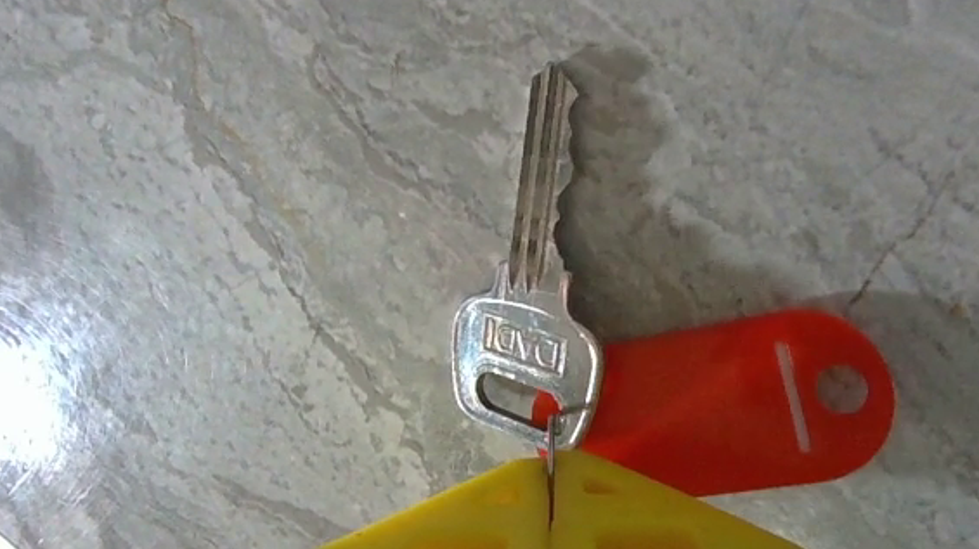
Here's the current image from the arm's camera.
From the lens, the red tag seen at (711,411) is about 9.2 cm away.
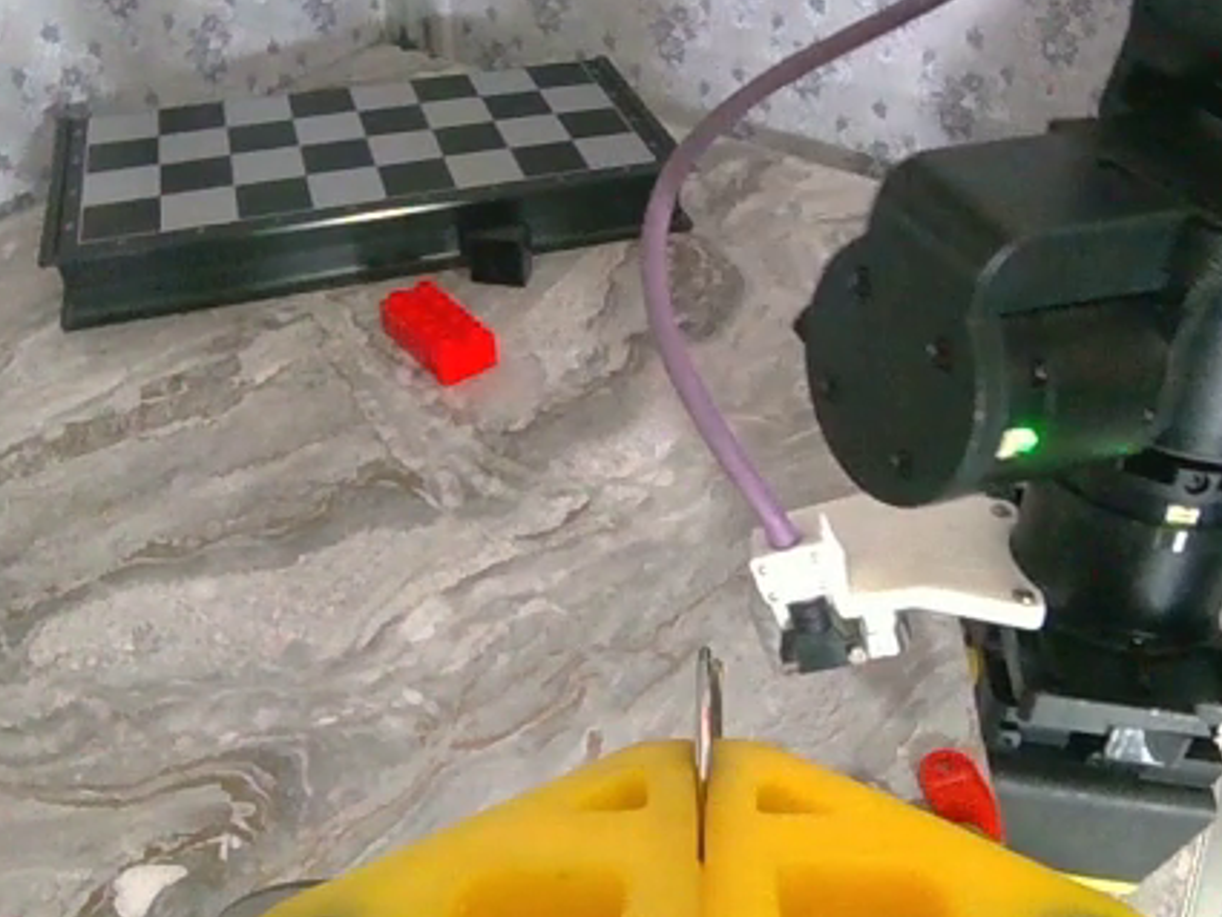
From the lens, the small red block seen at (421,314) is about 57.6 cm away.
